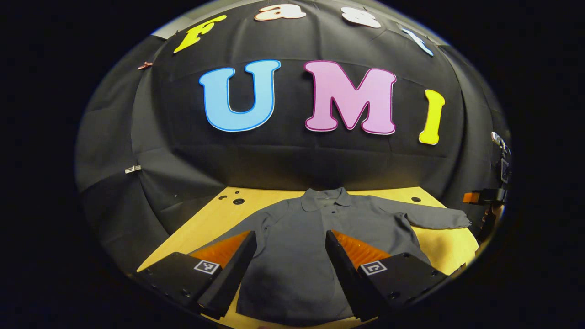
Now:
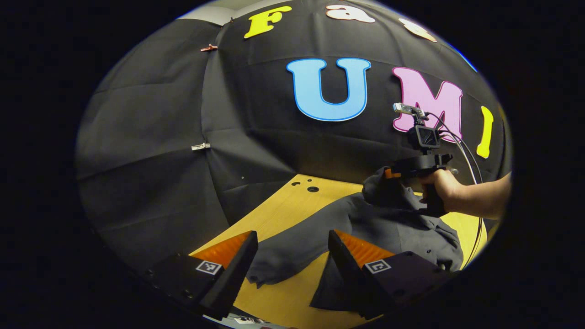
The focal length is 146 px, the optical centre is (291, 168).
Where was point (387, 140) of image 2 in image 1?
[302, 142]
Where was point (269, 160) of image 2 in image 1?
[197, 176]
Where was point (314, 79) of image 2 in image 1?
[222, 89]
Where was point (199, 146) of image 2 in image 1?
[131, 169]
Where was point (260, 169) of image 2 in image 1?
[188, 186]
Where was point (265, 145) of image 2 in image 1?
[188, 161]
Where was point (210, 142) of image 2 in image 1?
[140, 164]
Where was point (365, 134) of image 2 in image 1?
[277, 139]
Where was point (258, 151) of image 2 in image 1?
[183, 168]
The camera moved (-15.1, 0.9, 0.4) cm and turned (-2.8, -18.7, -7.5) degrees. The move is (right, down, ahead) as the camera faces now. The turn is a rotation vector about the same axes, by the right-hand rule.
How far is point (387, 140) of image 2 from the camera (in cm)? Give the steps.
In image 1: (302, 142)
Lens distortion: too large to triangulate
Depth ~ 47.7 cm
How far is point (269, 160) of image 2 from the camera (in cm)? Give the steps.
In image 1: (197, 176)
Lens distortion: too large to triangulate
Depth ~ 75.0 cm
